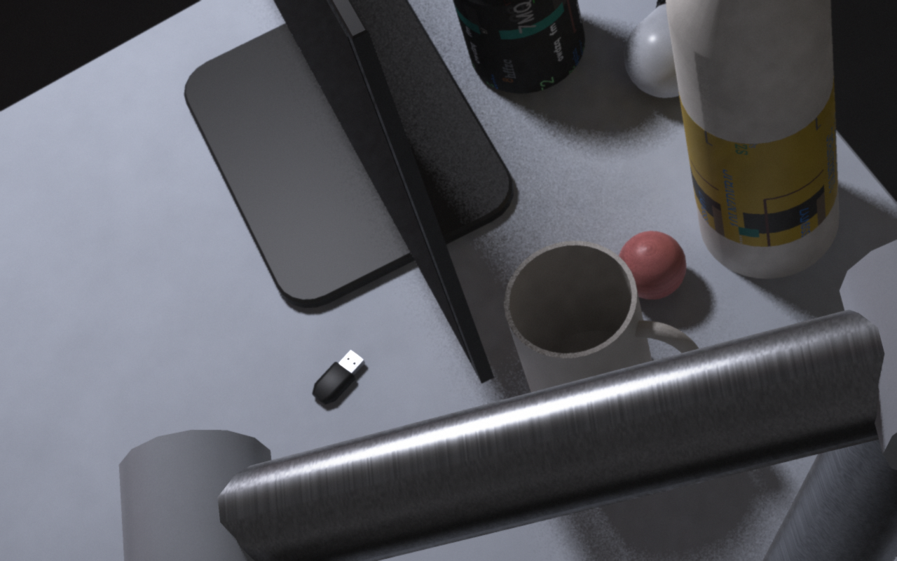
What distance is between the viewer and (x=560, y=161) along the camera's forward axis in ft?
4.487

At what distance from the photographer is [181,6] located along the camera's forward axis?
227.8cm

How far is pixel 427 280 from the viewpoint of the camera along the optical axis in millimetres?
1188

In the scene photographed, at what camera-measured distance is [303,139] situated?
1.402 meters

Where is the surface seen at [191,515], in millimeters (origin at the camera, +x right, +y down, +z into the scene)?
(-97, 89, 782)

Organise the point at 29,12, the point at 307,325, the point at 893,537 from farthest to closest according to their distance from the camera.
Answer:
1. the point at 29,12
2. the point at 307,325
3. the point at 893,537

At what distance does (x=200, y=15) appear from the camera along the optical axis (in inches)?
58.45

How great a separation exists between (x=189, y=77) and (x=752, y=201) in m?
0.436

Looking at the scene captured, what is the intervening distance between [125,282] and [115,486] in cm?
14.9

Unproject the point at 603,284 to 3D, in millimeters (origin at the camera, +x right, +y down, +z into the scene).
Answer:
(92, 2, 1239)

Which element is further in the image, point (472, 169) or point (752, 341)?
point (472, 169)

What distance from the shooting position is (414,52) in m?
1.421

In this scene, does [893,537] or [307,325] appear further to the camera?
[307,325]

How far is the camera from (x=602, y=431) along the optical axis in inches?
29.18

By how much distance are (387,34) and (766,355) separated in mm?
746

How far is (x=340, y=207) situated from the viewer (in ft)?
4.494

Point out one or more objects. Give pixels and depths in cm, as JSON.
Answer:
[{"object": "monitor", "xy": [318, 169], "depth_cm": 138.8}, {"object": "mug", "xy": [579, 315], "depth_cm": 127.9}]

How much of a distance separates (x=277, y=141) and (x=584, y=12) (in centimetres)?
22.8
